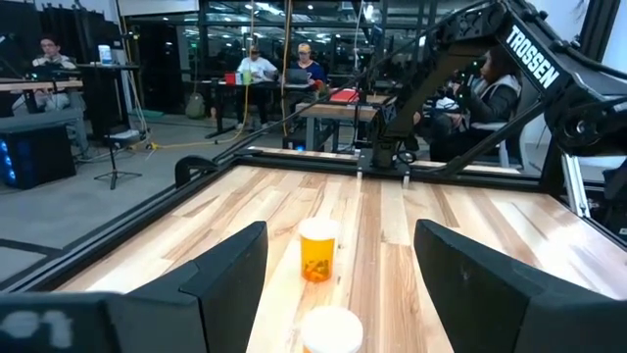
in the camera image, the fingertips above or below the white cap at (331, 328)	above
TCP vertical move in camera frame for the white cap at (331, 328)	down
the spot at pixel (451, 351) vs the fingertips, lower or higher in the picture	lower
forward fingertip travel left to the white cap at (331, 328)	83 millimeters
